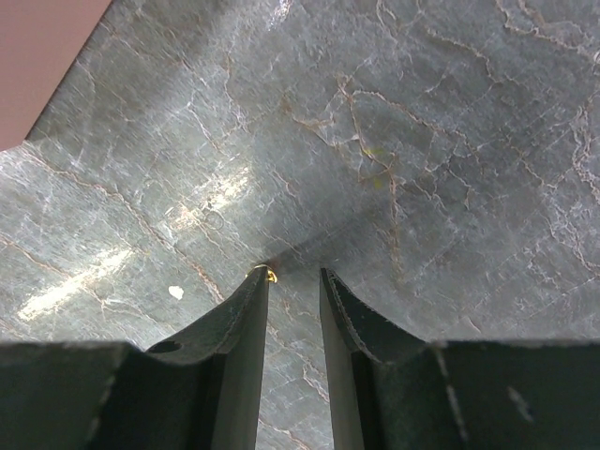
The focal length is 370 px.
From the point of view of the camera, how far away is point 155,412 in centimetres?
4.2

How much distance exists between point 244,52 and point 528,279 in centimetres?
14.1

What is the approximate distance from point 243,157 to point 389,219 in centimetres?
6.0

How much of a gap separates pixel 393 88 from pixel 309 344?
4.58 inches

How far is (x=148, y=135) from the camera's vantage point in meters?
0.132

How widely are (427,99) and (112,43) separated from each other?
0.106 m

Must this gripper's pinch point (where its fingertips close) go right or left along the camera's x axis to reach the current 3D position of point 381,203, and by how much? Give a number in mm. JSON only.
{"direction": "right", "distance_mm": 33}

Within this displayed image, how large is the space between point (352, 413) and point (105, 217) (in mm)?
126

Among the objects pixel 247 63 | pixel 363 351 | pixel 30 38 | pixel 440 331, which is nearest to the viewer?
pixel 363 351

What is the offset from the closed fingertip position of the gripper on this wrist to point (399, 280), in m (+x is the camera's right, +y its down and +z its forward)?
(0.045, 0.002, 0.005)

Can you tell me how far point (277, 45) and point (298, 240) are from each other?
0.071 m

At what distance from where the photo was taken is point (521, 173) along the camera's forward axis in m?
0.131

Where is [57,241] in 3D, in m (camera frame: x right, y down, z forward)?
(-0.102, 0.007, 0.154)

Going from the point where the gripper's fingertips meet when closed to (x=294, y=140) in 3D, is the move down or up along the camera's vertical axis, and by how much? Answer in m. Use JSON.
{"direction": "up", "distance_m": 0.051}

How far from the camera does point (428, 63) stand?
11.7 centimetres

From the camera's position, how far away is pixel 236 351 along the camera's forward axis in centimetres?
7.5

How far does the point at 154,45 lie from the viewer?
11.9 centimetres

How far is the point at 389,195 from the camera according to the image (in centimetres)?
13.8

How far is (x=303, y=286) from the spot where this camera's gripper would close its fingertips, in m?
0.011

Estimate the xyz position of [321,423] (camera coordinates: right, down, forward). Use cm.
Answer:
(1.2, 10.7, 19.7)

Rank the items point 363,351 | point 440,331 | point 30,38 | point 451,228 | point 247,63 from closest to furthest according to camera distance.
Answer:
1. point 363,351
2. point 30,38
3. point 247,63
4. point 451,228
5. point 440,331

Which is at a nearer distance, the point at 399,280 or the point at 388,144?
the point at 388,144

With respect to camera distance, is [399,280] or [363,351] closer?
[363,351]

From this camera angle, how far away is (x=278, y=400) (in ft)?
0.625

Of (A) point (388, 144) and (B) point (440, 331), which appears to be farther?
(B) point (440, 331)

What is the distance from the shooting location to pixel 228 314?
97 mm

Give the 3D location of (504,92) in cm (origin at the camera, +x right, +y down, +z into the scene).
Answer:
(6.8, -4.4, 12.0)
